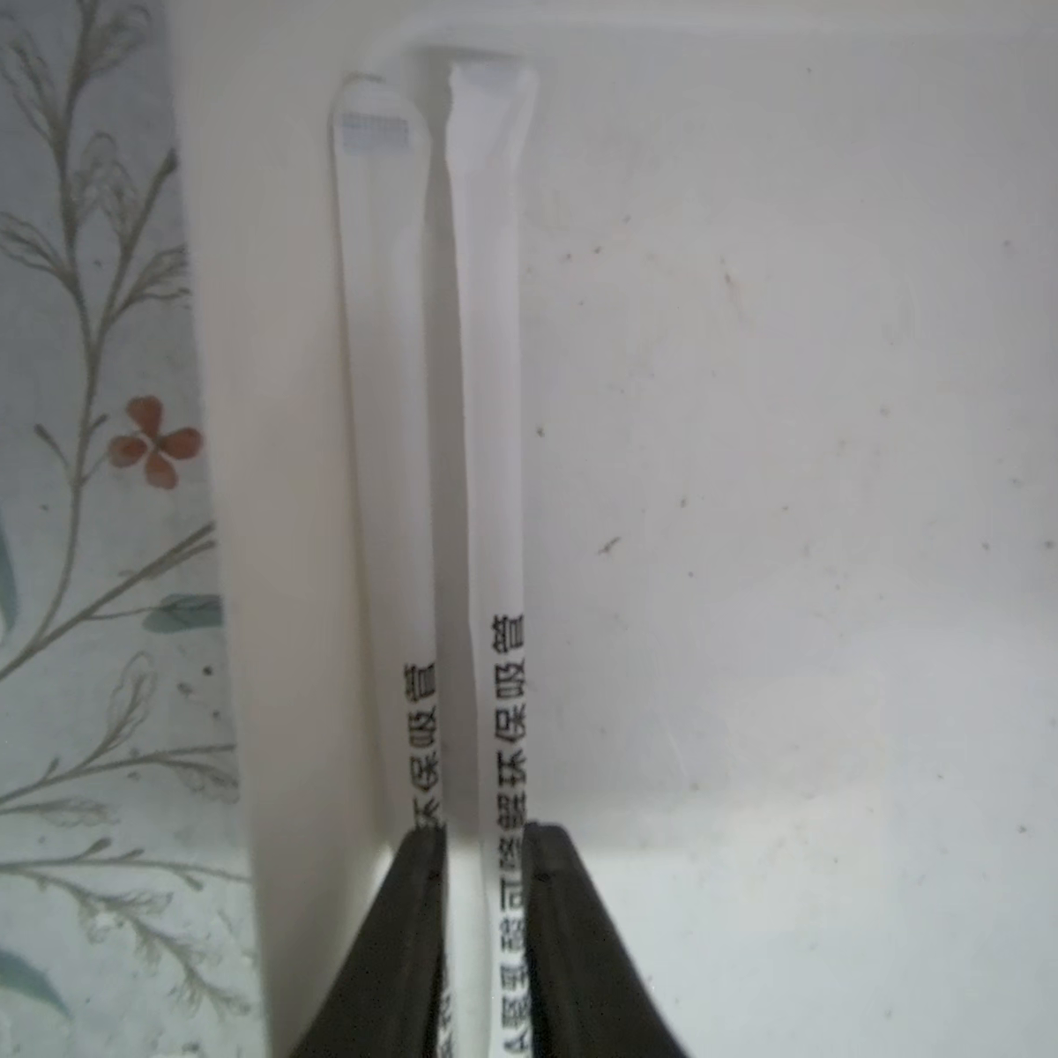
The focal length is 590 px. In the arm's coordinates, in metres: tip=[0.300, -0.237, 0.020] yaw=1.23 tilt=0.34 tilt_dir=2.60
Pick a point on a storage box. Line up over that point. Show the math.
Storage box: at (886, 549)
Spot straight below the gripper: (506, 839)
Error right in the picture ≈ 0.066 m
Error up in the picture ≈ 0.045 m
Picture right, in the arm's axes = (cos(yaw), sin(yaw)) = (cos(1.23), sin(1.23)) = (0.334, 0.942)
Picture up, in the arm's axes = (-sin(yaw), cos(yaw)) = (-0.942, 0.334)
Move = error right × picture right + error up × picture up = 0.066 × (0.334, 0.942) + 0.045 × (-0.942, 0.334) = (-0.020, 0.077) m
Target = tip + move = (0.300, -0.237) + (-0.020, 0.077) = (0.280, -0.160) m
Length of the move = √((-0.020)² + 0.077²) = 0.080 m
Lined up before the move (within 0.02 m)? 0.080 ≥ 0.02, so no
